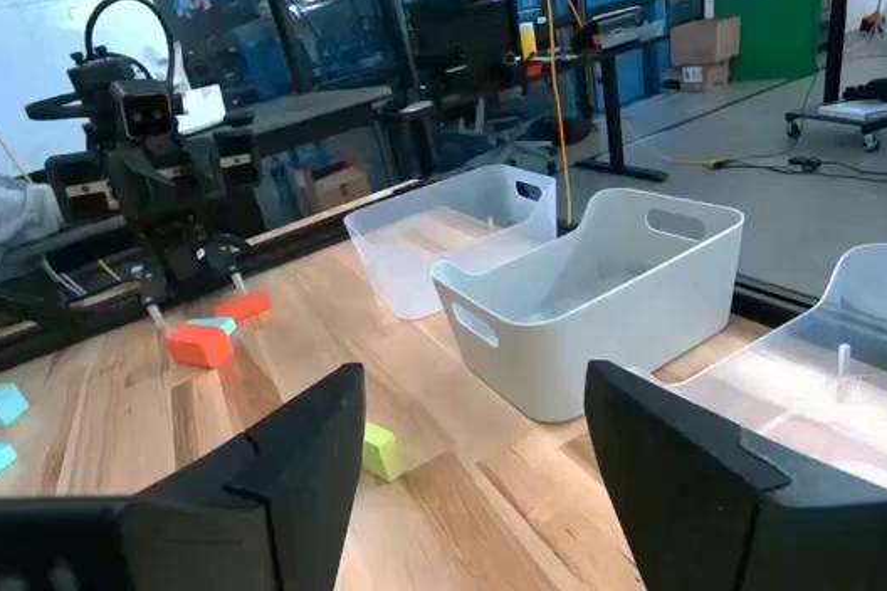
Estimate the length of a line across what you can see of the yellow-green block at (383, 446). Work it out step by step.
Actual size ≈ 3.1 cm
Opposite edges: (383, 428), (383, 479)
Size in pixels = 479 − 428 = 51 px
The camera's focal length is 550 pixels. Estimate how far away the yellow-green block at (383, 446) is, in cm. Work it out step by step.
Distance = focal length × actual size / size in pixels = 550 × 3.1 / 51 = 33.4 cm
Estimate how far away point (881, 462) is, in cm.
27.1
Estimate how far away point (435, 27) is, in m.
2.629
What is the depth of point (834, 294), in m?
0.300
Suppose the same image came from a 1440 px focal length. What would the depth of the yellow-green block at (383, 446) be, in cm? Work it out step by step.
Distance = focal length × actual size / size in pixels = 1440 × 3.1 / 51 = 87.5 cm
